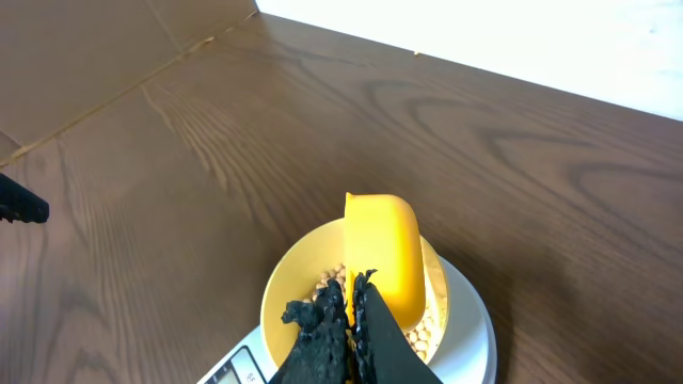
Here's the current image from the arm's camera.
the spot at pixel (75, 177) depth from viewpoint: 580 millimetres
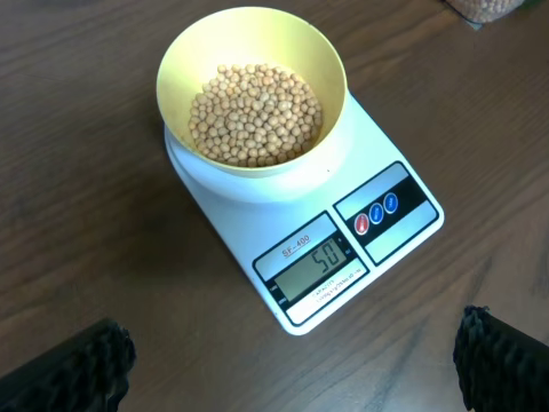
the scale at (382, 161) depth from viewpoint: 287 millimetres
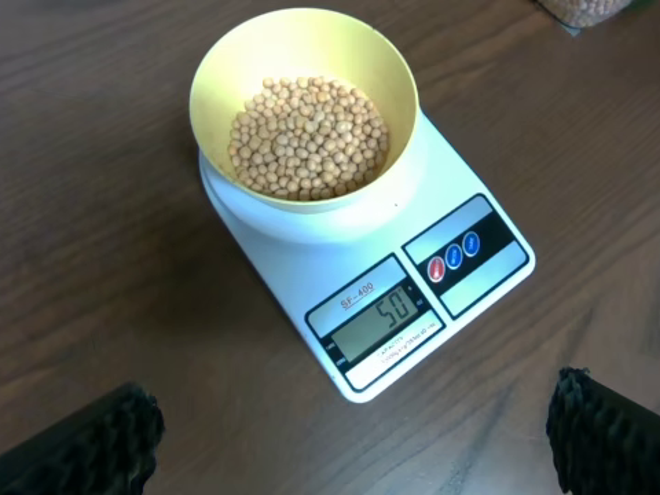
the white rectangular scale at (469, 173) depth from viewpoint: 291 millimetres
